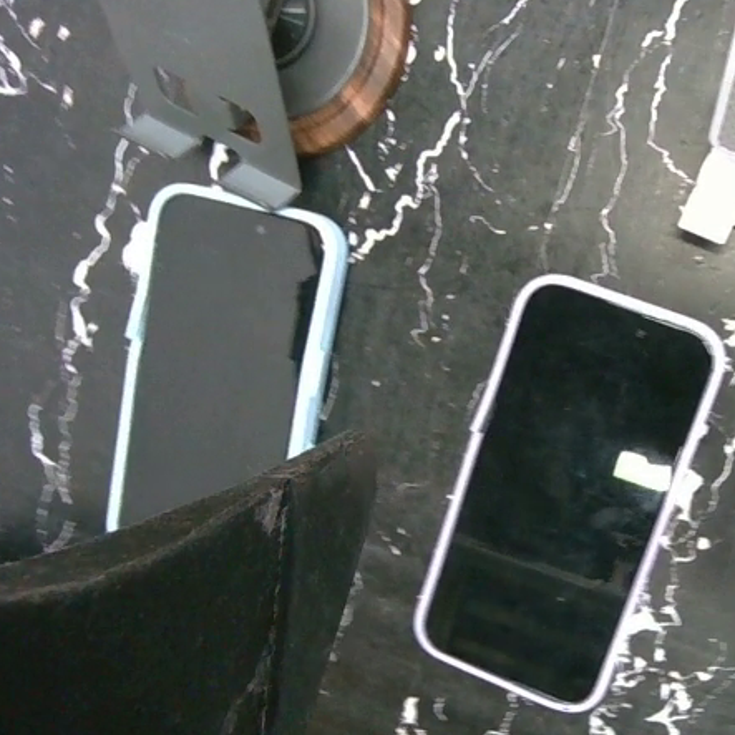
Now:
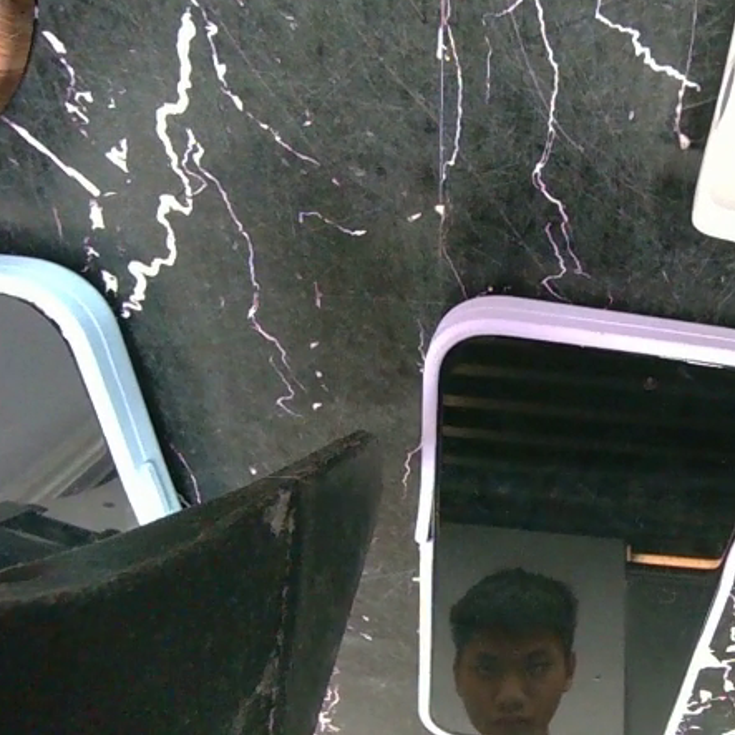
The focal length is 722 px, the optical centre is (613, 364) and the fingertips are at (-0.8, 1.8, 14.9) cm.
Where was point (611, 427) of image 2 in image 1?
[612, 364]
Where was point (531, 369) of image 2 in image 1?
[575, 314]
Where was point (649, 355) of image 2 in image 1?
[643, 315]
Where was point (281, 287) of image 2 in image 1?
[446, 257]
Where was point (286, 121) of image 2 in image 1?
[484, 168]
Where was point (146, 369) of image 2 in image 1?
[346, 297]
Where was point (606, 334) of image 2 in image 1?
[620, 299]
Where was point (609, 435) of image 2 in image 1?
[610, 369]
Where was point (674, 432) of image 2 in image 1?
[649, 373]
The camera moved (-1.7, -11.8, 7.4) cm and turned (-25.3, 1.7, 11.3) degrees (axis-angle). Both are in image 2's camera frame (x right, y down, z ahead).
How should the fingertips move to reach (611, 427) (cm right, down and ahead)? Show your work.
Match in image 1: (612, 364)
Lens distortion: small
With the camera's turn undone = (612, 364) rotated by (25.3, -1.7, -11.3) degrees = (555, 27)
Disparity in y = 27 - 427 = -400 px
Pixels from centre = 27 - 364 = -337 px
Depth = (focal length * move down - pixels from centre * move ahead) / disparity = (722 * (-11.8) - (-337) * 7.4) / (-400) = (-8519.6 - (-2493.8)) / (-400) = -6025.8 / (-400) = 15.1 cm
Right of the camera = (x - centre x) * depth / focal length = (611 - 613) * 15.1 / 722 = 0.0 cm
Down from the camera = (y - centre y) * depth / focal length = (427 - 364) * 15.1 / 722 = 1.3 cm
Offset = (right, down, depth) - fingertips = (0.0, 1.3, 15.1) - (-0.8, 1.8, 14.9) = (0.8, -0.5, 0.2) cm
Between the fingers? yes
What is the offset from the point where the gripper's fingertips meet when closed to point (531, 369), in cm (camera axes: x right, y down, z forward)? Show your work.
Match in image 1: (575, 314)
Lens distortion: small
With the camera's turn undone = (575, 314) rotated by (25.3, -1.7, -11.3) degrees = (501, -26)
Disparity in y = -26 - 369 = -395 px
Pixels from centre = -26 - 364 = -390 px
Depth = (focal length * move down - pixels from centre * move ahead) / disparity = (722 * (-11.8) - (-390) * 7.4) / (-395) = (-8519.6 - (-2886)) / (-395) = -5633.6 / (-395) = 14.3 cm
Right of the camera = (x - centre x) * depth / focal length = (531 - 613) * 14.3 / 722 = -1.6 cm
Down from the camera = (y - centre y) * depth / focal length = (369 - 364) * 14.3 / 722 = 0.1 cm
Offset = (right, down, depth) - fingertips = (-1.6, 0.1, 14.3) - (-0.8, 1.8, 14.9) = (-0.8, -1.7, -0.6) cm
Between the fingers? maybe
